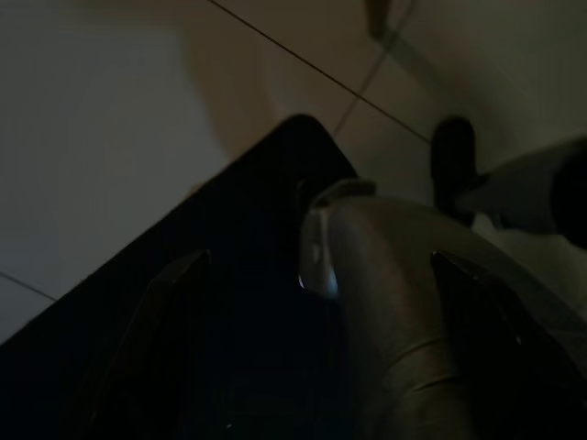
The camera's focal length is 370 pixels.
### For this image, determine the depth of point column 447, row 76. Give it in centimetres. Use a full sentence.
Looking through the camera, point column 447, row 76 is about 58 centimetres away.

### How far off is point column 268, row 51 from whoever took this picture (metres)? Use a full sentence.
Relative to the camera, point column 268, row 51 sits at a depth of 0.56 metres.

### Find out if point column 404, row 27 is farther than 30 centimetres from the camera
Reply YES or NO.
YES

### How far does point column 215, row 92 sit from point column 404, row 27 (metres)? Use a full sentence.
The 3D distance between point column 404, row 27 and point column 215, row 92 comes to 0.31 metres.

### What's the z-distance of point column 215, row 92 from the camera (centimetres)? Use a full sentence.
Looking through the camera, point column 215, row 92 is about 54 centimetres away.

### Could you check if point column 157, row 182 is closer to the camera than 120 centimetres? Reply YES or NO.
YES

